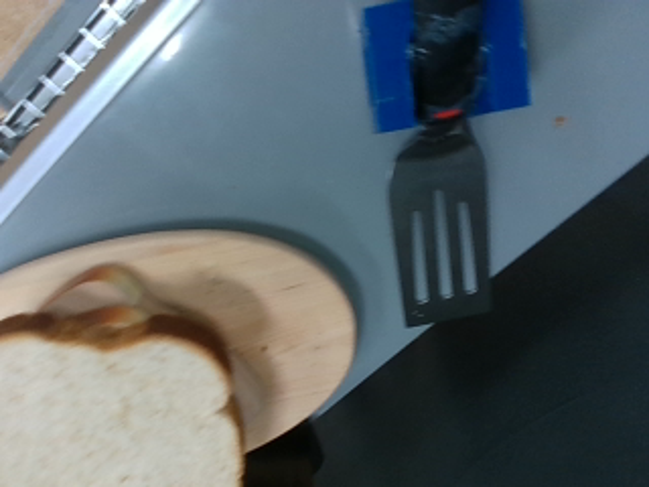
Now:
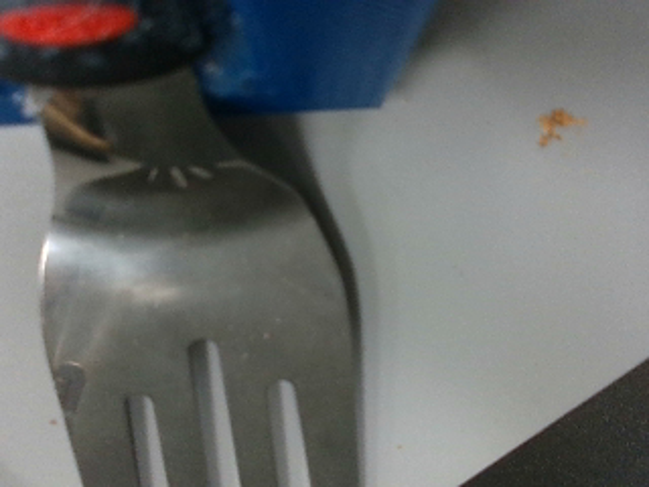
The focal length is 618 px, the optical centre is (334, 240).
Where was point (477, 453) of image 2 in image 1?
[527, 224]
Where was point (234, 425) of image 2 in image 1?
[445, 219]
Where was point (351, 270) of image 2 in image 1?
[484, 162]
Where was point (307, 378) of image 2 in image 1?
[470, 200]
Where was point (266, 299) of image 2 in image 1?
[458, 174]
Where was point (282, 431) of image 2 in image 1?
[460, 220]
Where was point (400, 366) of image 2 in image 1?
[500, 194]
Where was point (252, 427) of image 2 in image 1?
[451, 219]
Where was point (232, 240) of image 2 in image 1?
[449, 156]
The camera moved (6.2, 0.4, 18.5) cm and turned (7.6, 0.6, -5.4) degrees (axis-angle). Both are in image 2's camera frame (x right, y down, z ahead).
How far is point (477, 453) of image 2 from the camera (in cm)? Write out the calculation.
Same point in image 1: (527, 224)
Lens distortion: small
Corrected for the turn = (527, 224) rotated by (-7.6, -0.6, 5.4) degrees = (518, 324)
Disparity in y = 324 − 453 = -129 px
Pixels from centre = 324 − 240 = 84 px
Depth = (focal length × move down − pixels from centre × move ahead) / disparity = (618 × 0.4 − 84 × 18.5) / (-129) = (247.2 − 1554) / (-129) = -1306.8 / (-129) = 10.1 cm
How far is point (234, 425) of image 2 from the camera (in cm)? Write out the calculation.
Same point in image 1: (445, 219)
Lens distortion: small
Corrected for the turn = (445, 219) rotated by (-7.6, -0.6, 5.4) degrees = (437, 311)
Disparity in x = 437 − 234 = 203 px
Pixels from centre = 437 − 334 = 103 px
Depth = (focal length × move right − pixels from centre × move ahead) / disparity = (618 × 6.2 − 103 × 18.5) / 203 = (3831.6 − 1905.5) / 203 = 1926.1 / 203 = 9.5 cm
